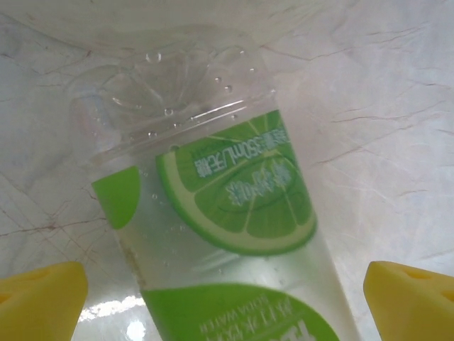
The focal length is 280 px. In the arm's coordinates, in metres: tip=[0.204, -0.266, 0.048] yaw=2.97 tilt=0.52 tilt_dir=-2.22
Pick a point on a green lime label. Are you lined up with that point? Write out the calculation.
Green lime label: pixel (234, 184)
Spot straight below the gripper: (225, 276)
Offset right in the picture ≈ -0.003 m
Offset up in the picture ≈ 0.032 m
Picture right, in the arm's axes = (cos(yaw), sin(yaw)) = (cos(2.97), sin(2.97)) = (-0.985, 0.171)
Picture up, in the arm's axes = (-sin(yaw), cos(yaw)) = (-0.171, -0.985)
Move = offset right · picture right + offset up · picture up = -0.003 · (-0.985, 0.171) + 0.032 · (-0.171, -0.985) = (-0.003, -0.032) m
New position = tip + move = (0.204, -0.266) + (-0.003, -0.032) = (0.201, -0.298) m
Distance to move = √((-0.003)² + (-0.032)²) = 0.032 m
Lined up (within 0.02 m)? 0.032 ≥ 0.02, so no
